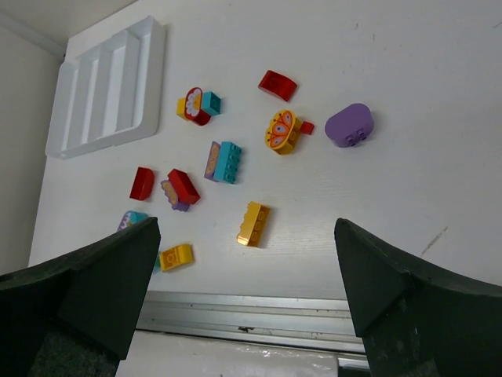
(1) If a spotlight sweeping sideways lit the lego seen at (x=256, y=214) first and then the purple brick seen at (x=349, y=127), which way was it moving, left or right?
Solution: right
(2) If a scanner read this picture from top to bottom, which of the lego seen at (x=256, y=214) or the purple brick seen at (x=349, y=127) would get scanned first?
Solution: the purple brick
(3) From the wrist camera's view, which side of the small teal brick seen at (x=229, y=159) faces away from the gripper: left or right?
Solution: left
(4) An arrow in the image starts at the purple brick seen at (x=349, y=127) and ends at the small teal brick seen at (x=229, y=159). Ignoring vertical movement, which way does it point, left or right?
Solution: left
